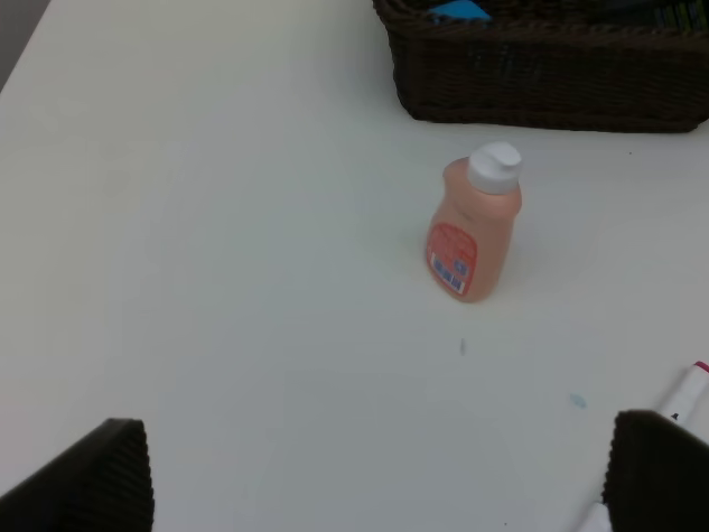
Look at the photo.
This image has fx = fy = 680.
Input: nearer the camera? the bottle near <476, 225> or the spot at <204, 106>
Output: The closer one is the bottle near <476, 225>.
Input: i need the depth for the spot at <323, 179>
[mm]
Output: Looks like 485 millimeters.
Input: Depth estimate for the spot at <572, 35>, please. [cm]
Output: Around 43.9 centimeters.
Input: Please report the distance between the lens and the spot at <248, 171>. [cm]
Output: I'd say 48.4 centimeters.
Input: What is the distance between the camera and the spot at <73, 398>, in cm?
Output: It's 37.9 centimeters away.
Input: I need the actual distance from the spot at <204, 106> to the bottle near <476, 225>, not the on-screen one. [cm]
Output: Around 25.0 centimeters.
